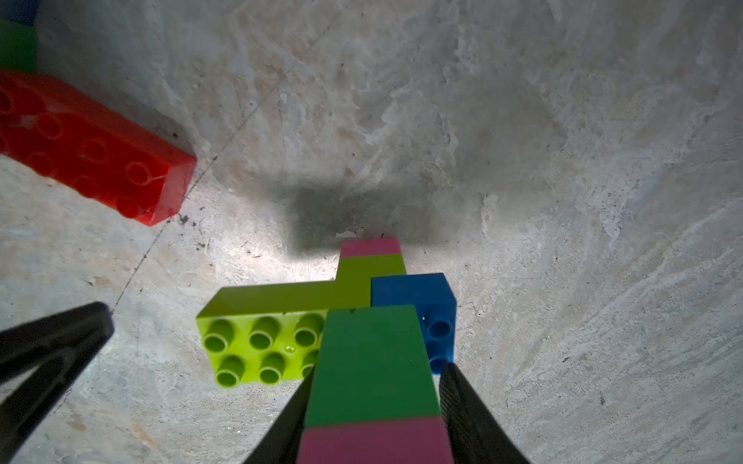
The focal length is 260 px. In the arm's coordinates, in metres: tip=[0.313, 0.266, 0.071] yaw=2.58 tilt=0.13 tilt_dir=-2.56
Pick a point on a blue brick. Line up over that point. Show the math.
Blue brick: at (417, 293)
Going straight down, the gripper lands at: (374, 279)
Error right in the picture ≈ 0.015 m
Error up in the picture ≈ 0.023 m (measured parallel to the ground, though from here the point appears below the landing spot)
Picture right, in the arm's axes = (cos(yaw), sin(yaw)) = (cos(2.58), sin(2.58)) = (-0.846, 0.533)
Picture up, in the arm's axes = (-sin(yaw), cos(yaw)) = (-0.533, -0.846)
Move = error right × picture right + error up × picture up = 0.015 × (-0.846, 0.533) + 0.023 × (-0.533, -0.846) = (-0.025, -0.011) m
New position = tip + move = (0.313, 0.266) + (-0.025, -0.011) = (0.288, 0.255) m
Distance to move = √((-0.025)² + (-0.011)²) = 0.027 m
Lined up before the move (within 0.02 m)? 0.027 ≥ 0.02, so no
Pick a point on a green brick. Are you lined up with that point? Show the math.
Green brick: at (374, 361)
Going straight down, the gripper lands at: (374, 279)
Error right in the picture ≈ -0.003 m
Error up in the picture ≈ 0.024 m (measured parallel to the ground, though from here the point appears below the landing spot)
Picture right, in the arm's axes = (cos(yaw), sin(yaw)) = (cos(2.58), sin(2.58)) = (-0.846, 0.533)
Picture up, in the arm's axes = (-sin(yaw), cos(yaw)) = (-0.533, -0.846)
Move = error right × picture right + error up × picture up = -0.003 × (-0.846, 0.533) + 0.024 × (-0.533, -0.846) = (-0.010, -0.022) m
New position = tip + move = (0.313, 0.266) + (-0.010, -0.022) = (0.303, 0.244) m
Distance to move = √((-0.010)² + (-0.022)²) = 0.024 m
Lined up (within 0.02 m)? 0.024 ≥ 0.02, so no
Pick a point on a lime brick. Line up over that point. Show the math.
Lime brick: at (261, 346)
Going straight down, the gripper lands at: (374, 279)
Error right in the picture ≈ -0.045 m
Error up in the picture ≈ 0.007 m (measured parallel to the ground, though from here the point appears below the landing spot)
Picture right, in the arm's axes = (cos(yaw), sin(yaw)) = (cos(2.58), sin(2.58)) = (-0.846, 0.533)
Picture up, in the arm's axes = (-sin(yaw), cos(yaw)) = (-0.533, -0.846)
Move = error right × picture right + error up × picture up = -0.045 × (-0.846, 0.533) + 0.007 × (-0.533, -0.846) = (0.034, -0.030) m
New position = tip + move = (0.313, 0.266) + (0.034, -0.030) = (0.347, 0.236) m
Distance to move = √(0.034² + (-0.030)²) = 0.045 m
Lined up before the move (within 0.02 m)? 0.045 ≥ 0.02, so no
